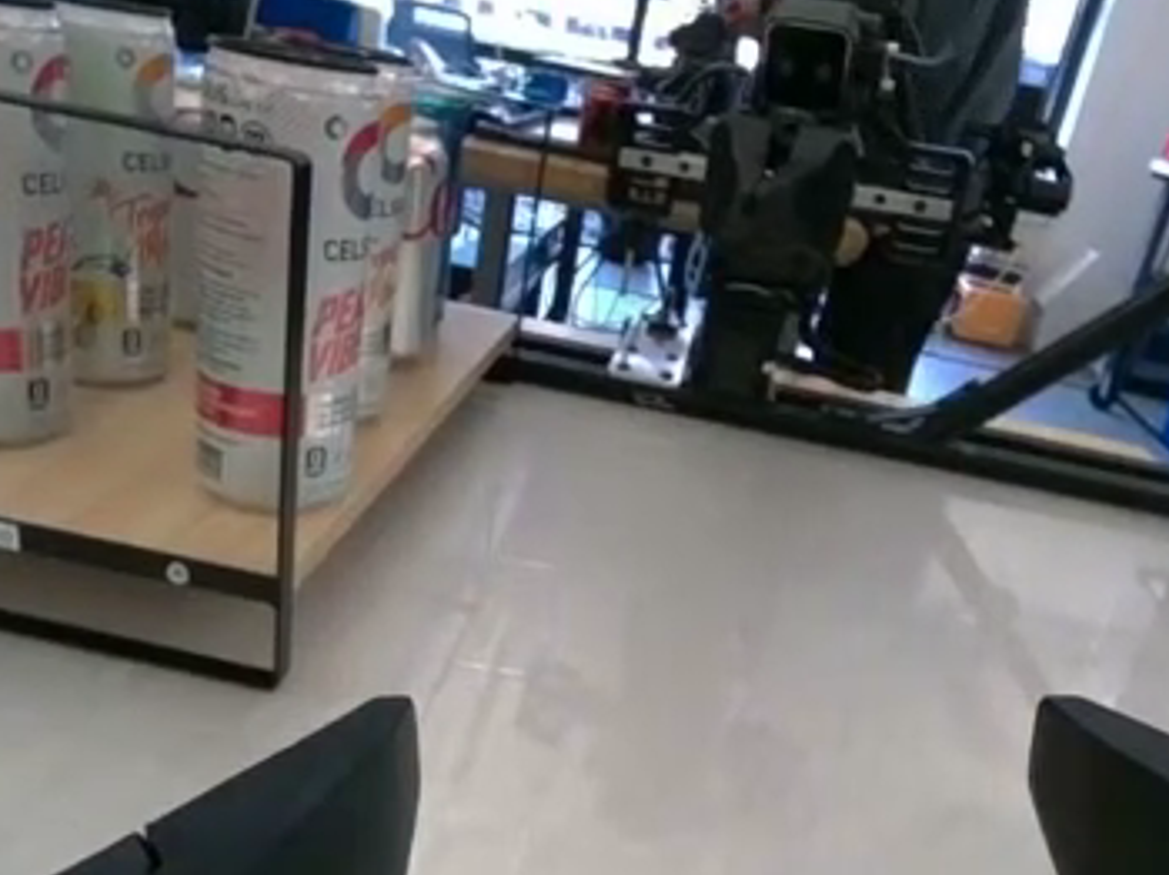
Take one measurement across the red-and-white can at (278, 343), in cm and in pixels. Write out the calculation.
Physical size ≈ 15.7 cm
Endpoints: (270, 509), (294, 48)
Size in pixels = √((294 - 270)² + (509 - 48)²) = 462 px
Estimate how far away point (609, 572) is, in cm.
51.8
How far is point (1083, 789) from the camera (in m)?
0.098
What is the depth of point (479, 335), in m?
0.675
